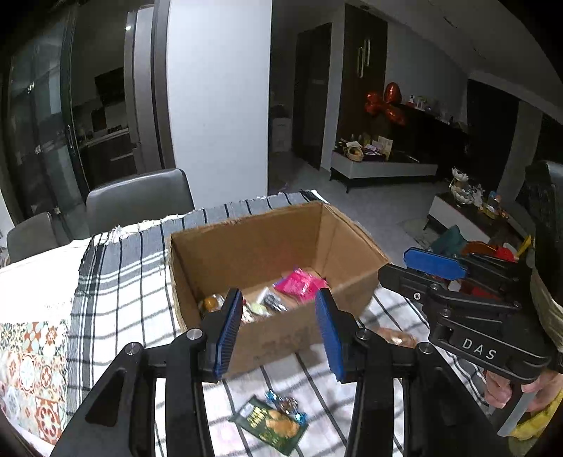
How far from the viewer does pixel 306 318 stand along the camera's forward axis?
0.207 meters

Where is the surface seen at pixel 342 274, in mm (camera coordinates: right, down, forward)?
(101, 55, 329)

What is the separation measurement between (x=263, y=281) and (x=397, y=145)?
291.9 centimetres

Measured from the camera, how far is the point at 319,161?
2787 mm

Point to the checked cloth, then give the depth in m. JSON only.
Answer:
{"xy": [116, 281], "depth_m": 0.365}

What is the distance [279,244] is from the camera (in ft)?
1.109

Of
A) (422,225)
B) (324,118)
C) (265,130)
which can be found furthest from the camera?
(324,118)

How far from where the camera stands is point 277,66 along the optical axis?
2.586 m

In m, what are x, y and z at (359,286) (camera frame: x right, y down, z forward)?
(0.086, 0.051, 0.216)

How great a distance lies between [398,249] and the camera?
1579 millimetres

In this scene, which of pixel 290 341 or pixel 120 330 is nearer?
pixel 290 341

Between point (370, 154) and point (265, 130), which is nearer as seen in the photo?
point (265, 130)

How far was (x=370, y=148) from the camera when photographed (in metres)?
2.202

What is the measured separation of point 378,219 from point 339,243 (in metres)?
1.818

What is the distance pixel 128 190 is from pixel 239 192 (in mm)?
956

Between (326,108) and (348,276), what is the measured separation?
264.4cm

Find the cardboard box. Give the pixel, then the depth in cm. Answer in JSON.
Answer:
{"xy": [246, 246], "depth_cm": 30.9}

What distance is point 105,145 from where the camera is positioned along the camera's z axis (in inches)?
84.10

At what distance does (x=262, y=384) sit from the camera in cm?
24.6
